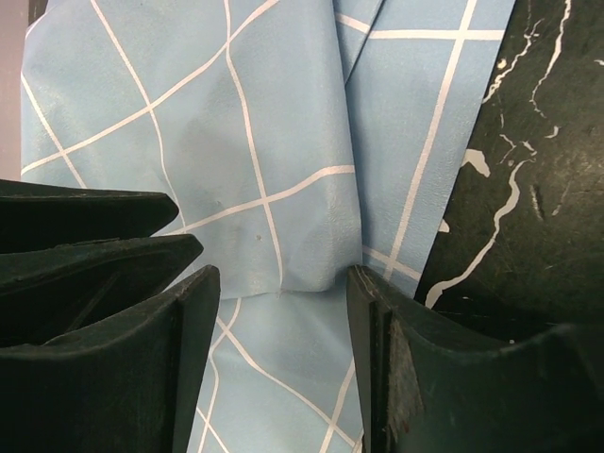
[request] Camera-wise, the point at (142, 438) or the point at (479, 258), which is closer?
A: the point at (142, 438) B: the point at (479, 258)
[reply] A: the point at (142, 438)
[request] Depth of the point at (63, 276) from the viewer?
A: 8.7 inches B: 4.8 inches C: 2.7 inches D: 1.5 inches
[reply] B: 4.8 inches
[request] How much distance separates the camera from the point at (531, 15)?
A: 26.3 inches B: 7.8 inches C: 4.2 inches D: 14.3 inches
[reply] C: 4.2 inches
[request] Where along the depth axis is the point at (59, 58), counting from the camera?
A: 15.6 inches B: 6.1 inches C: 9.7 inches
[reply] C: 9.7 inches
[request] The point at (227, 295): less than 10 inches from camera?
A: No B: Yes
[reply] B: Yes
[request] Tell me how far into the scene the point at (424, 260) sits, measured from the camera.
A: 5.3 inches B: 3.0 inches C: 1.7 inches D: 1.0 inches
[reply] A: 5.3 inches
